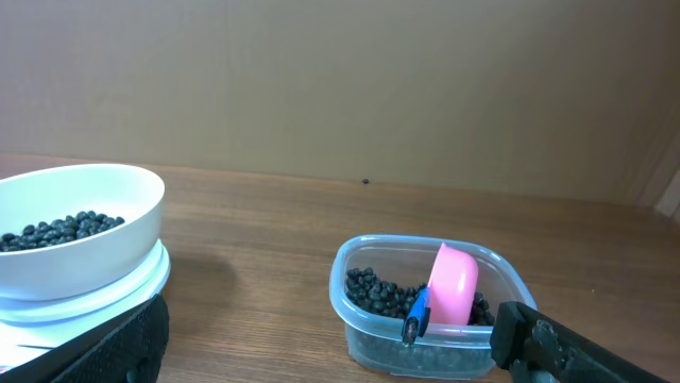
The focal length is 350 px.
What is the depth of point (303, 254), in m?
0.43
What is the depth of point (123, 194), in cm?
38.1
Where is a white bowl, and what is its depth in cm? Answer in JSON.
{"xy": [57, 271], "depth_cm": 25.4}
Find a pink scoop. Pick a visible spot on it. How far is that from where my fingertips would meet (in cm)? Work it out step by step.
Where the fingertips would meet: at (335, 317), depth ≈ 9.5 cm
Pink scoop: at (452, 285), depth ≈ 27.5 cm
Forward = object depth - fingertip depth = 27.5 - 9.5 = 18.0 cm
Right of the fingertips ≈ 9.2 cm
Down from the fingertips ≈ 4.1 cm
Distance = √(forward² + right² + down²) = √(18.0² + 9.2² + 4.1²) = 20.6 cm
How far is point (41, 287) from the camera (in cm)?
25.8
